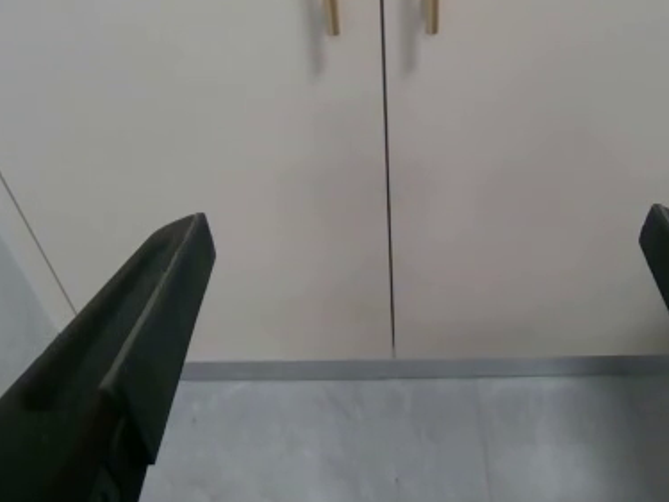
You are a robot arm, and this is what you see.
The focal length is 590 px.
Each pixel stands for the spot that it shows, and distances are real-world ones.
So how far is point (416, 436) from point (272, 347)? -> about 9.8 inches
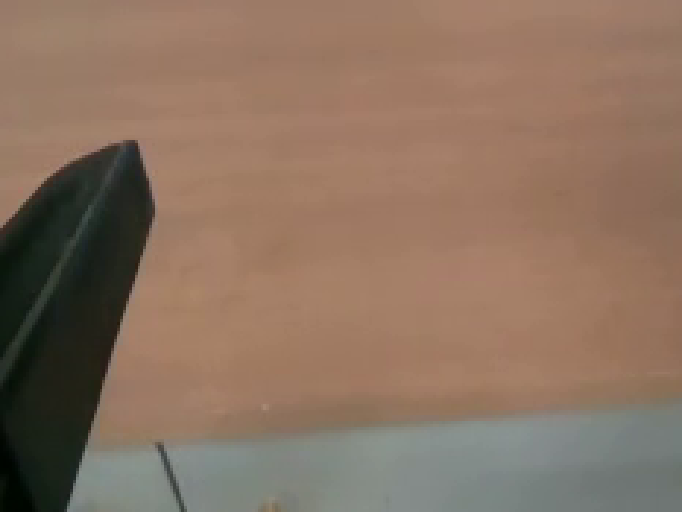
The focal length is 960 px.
So how far is point (405, 244) from point (420, 440)? -> about 3.5 inches
